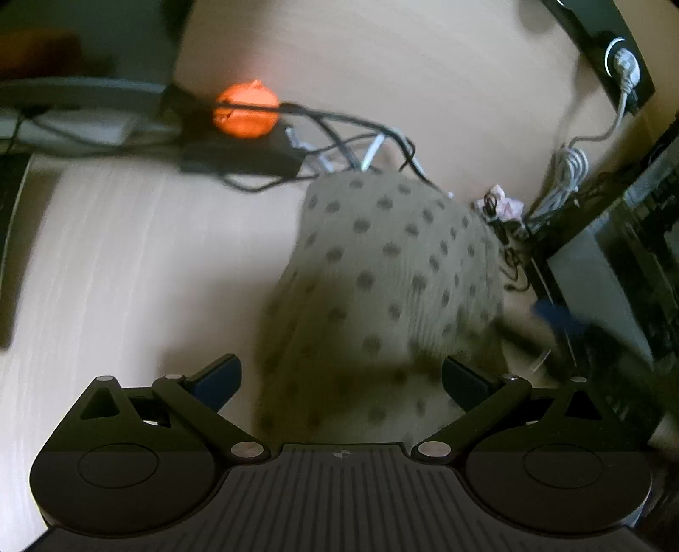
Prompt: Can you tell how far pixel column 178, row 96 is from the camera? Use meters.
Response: Approx. 0.216 meters

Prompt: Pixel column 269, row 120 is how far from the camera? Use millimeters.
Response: Approx. 233 millimeters

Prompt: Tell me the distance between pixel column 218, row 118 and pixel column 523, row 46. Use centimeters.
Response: Approx. 30.7 centimeters

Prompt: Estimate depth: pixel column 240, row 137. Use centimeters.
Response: Approx. 23.1 centimeters

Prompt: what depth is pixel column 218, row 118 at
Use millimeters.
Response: Approx. 218 millimeters

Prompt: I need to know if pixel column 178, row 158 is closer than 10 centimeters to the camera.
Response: No

